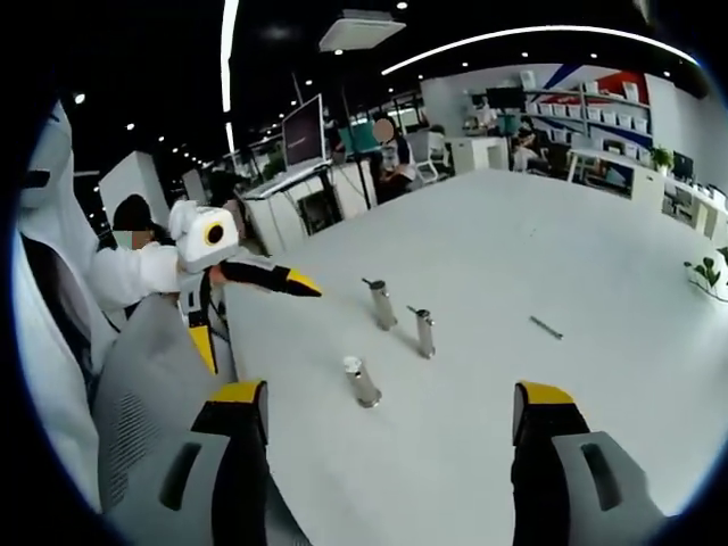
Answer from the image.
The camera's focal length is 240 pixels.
Depth of the spot at column 190, row 315 from the viewer?

approx. 185 millimetres

At what distance from the camera does the spot at column 405, row 422 appear?

approx. 197 millimetres

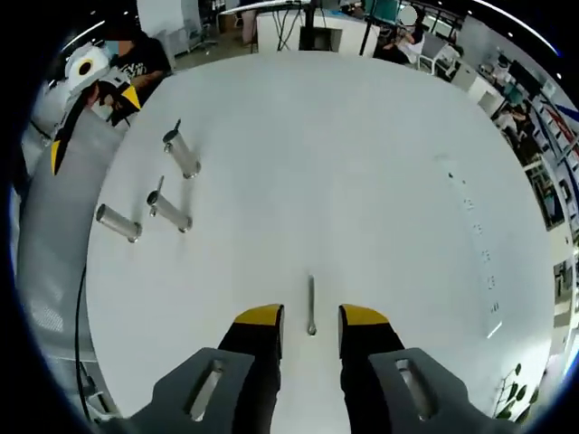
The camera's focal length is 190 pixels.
Depth of the spot at column 429, row 93 from the viewer?

approx. 345 millimetres

At what distance from the camera does the spot at column 298, row 336 appear?

approx. 141 millimetres

